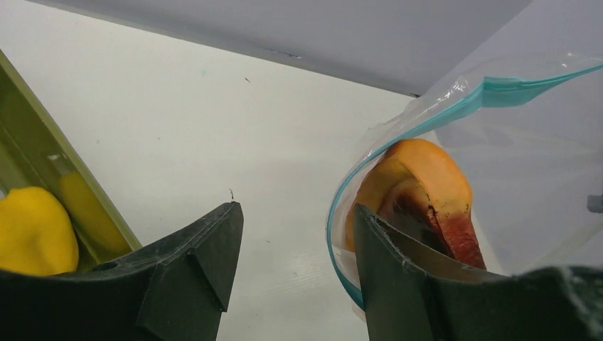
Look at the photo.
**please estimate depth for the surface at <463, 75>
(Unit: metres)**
Roughly 0.87 m.

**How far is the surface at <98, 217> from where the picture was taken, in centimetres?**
Roughly 24 cm.

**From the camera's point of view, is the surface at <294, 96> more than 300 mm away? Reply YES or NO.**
YES.

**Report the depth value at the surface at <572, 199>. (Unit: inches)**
Roughly 26 in.

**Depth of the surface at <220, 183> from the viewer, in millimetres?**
Roughly 461 mm.

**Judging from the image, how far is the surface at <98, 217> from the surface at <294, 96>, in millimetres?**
Roughly 473 mm.

